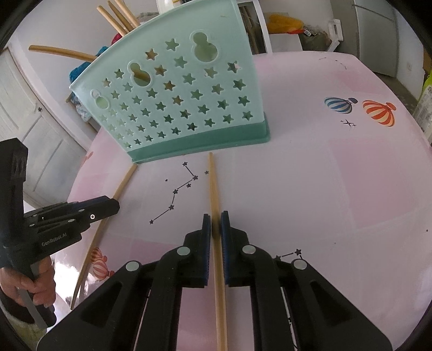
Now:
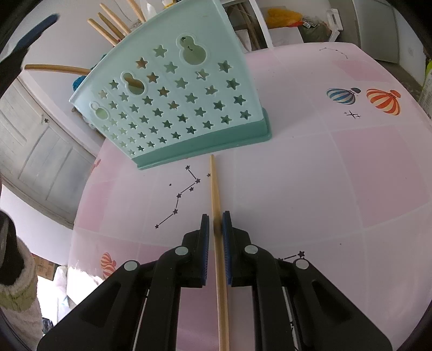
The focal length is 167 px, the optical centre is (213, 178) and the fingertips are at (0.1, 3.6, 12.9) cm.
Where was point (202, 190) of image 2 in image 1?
[199, 187]
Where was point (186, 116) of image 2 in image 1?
[189, 112]
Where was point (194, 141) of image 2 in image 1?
[194, 138]
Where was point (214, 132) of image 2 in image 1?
[215, 131]
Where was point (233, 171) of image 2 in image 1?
[234, 169]
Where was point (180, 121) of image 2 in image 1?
[182, 116]
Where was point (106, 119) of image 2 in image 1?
[105, 109]
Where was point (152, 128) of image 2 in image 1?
[152, 122]
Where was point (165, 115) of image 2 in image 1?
[167, 110]
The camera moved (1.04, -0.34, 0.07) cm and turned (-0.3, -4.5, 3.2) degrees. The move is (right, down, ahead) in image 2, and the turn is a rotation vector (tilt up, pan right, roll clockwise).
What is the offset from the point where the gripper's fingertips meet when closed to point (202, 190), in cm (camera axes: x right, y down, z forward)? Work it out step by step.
In image 1: (199, 187)
Lens distortion: small
Without the rotation = (199, 187) rotated by (0.3, 4.5, -3.2) degrees = (213, 186)
Shift in x = 213 - 202 = 11 px
Pixels from centre = 213 - 213 = 0 px
Depth = (focal length * move right - pixels from centre * move ahead) / shift = (167 * 1.04 - 0 * 0.07) / 11 = (173.68 - 0) / 11 = 173.68 / 11 = 15.8 cm
Right of the camera = (x - centre x) * depth / focal length = (202 - 213) * 15.8 / 167 = -1.0 cm
Down from the camera = (y - centre y) * depth / focal length = (190 - 178) * 15.8 / 167 = 1.1 cm
Offset = (right, down, depth) - fingertips = (-1.0, 1.1, 15.8) - (0.1, 3.6, 12.9) = (-1.1, -2.5, 2.9) cm
Between the fingers? no
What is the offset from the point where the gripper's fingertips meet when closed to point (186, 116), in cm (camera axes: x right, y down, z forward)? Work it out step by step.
In image 1: (189, 112)
Lens distortion: small
Without the rotation = (189, 112) rotated by (0.3, 4.5, -3.2) degrees = (199, 113)
Shift in x = 199 - 186 = 13 px
Pixels from centre = 199 - 213 = -14 px
Depth = (focal length * move right - pixels from centre * move ahead) / shift = (167 * 1.04 - (-14) * 0.07) / 13 = (173.68 - (-0.98)) / 13 = 174.66 / 13 = 13.4 cm
Right of the camera ~ -2.3 cm
Down from the camera ~ -5.4 cm
Offset = (right, down, depth) - fingertips = (-2.3, -5.4, 13.4) - (0.1, 3.6, 12.9) = (-2.4, -9.0, 0.5) cm
Between the fingers? no
